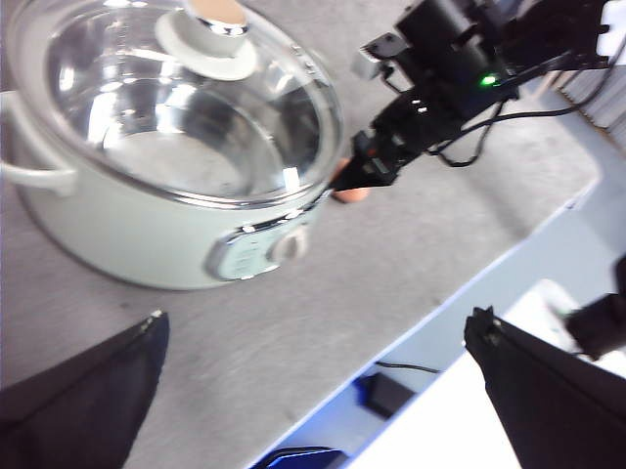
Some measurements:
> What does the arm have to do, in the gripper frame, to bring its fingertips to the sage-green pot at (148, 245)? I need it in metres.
0.119 metres left, 0.043 metres down and 0.172 metres forward.
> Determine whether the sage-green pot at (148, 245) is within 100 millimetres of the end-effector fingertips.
No.
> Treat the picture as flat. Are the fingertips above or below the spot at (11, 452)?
Above.
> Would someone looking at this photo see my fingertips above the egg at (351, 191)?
No.
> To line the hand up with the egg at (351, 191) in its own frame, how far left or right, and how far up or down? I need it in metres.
0.036 metres right and 0.062 metres down.
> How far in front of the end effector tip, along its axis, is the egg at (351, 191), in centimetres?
38.7 centimetres.
